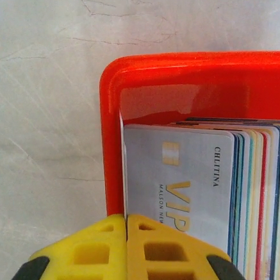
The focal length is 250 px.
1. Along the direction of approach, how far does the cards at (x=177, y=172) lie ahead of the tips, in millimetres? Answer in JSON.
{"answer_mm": 16}
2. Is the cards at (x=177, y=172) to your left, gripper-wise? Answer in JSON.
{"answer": false}
